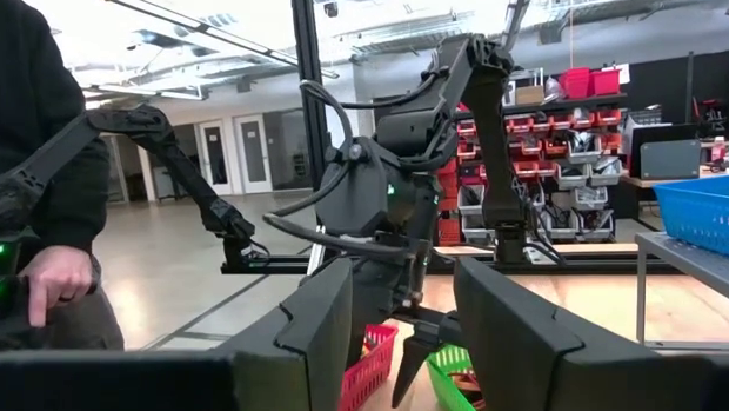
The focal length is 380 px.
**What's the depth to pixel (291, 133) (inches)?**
201.7in

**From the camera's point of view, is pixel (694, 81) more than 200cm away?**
yes

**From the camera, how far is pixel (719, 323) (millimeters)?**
476mm

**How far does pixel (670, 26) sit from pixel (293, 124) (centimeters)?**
437.7cm

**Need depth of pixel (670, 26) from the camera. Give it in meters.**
3.976m

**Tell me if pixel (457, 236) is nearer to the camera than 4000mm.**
yes

